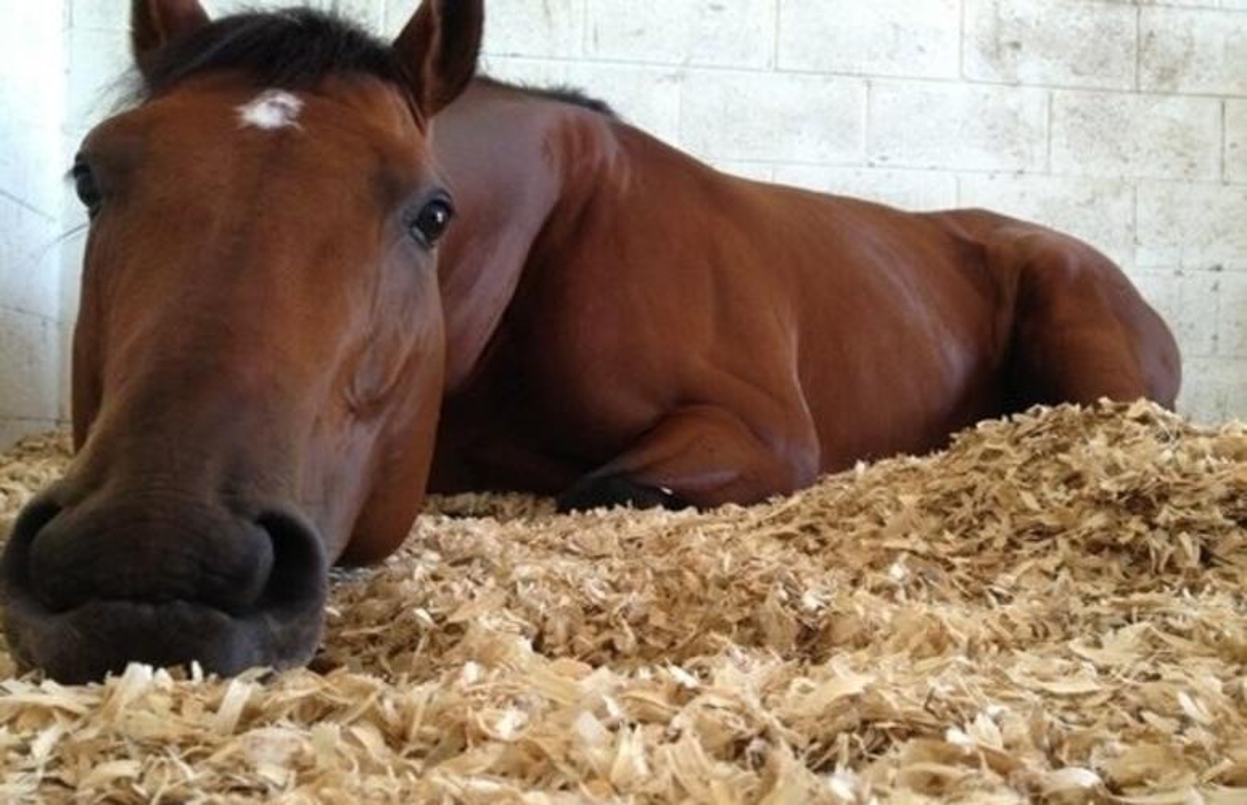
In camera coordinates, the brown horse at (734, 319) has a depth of 14.0 feet.
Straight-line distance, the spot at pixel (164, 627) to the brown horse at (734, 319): 6.6 feet.
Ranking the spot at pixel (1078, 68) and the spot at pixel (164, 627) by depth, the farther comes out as the spot at pixel (1078, 68).
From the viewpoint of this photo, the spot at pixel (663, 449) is 12.9 feet away.
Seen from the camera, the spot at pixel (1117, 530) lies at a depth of 10.3 feet.
